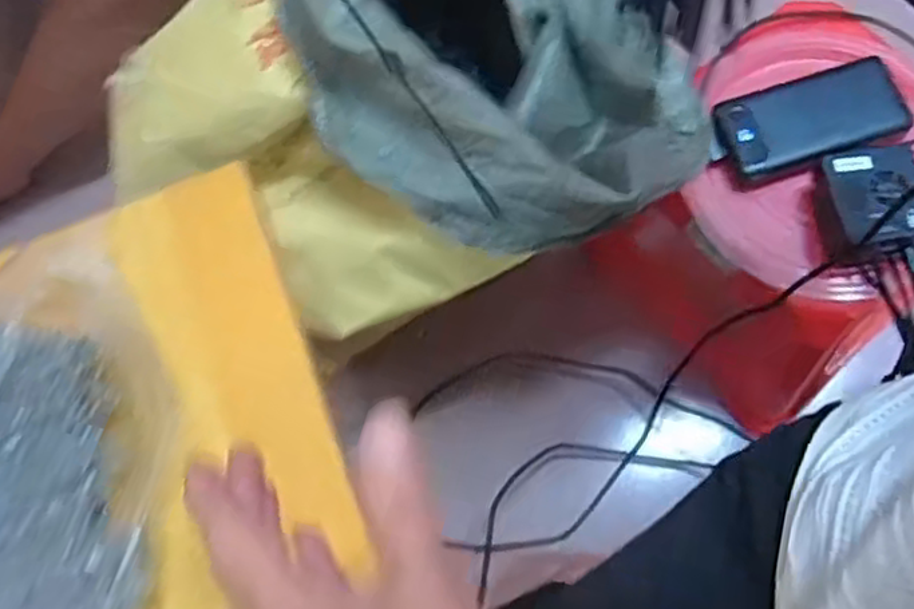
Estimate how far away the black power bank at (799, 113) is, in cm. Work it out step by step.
Endpoints: (719, 163), (905, 102)
Real size ≈ 16.2 cm
Apparent size = √((905 − 719)² + (163 − 102)²) = 196 px
Focal length ≈ 840 px
Distance = focal length × real size / apparent size = 840 × 16.2 / 196 = 69.4 cm
